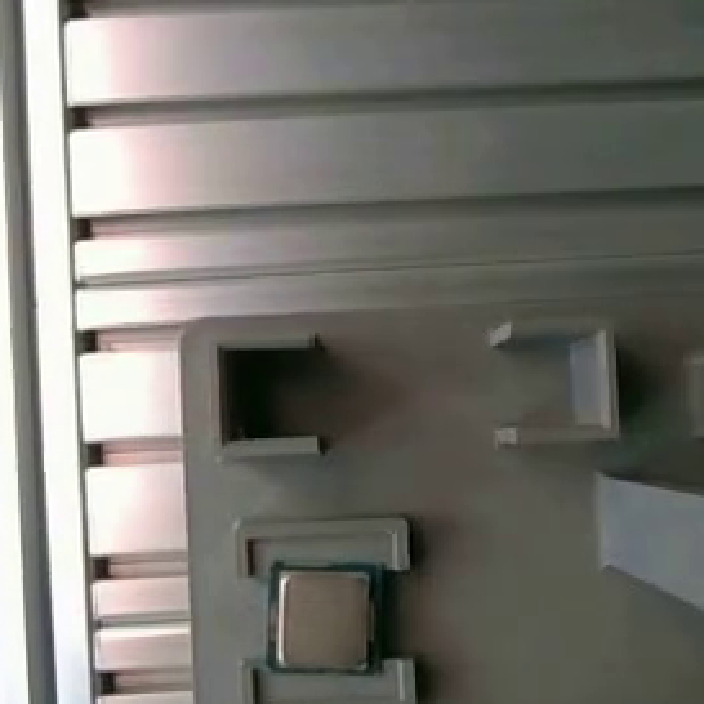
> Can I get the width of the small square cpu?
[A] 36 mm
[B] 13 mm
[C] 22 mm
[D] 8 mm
[A]
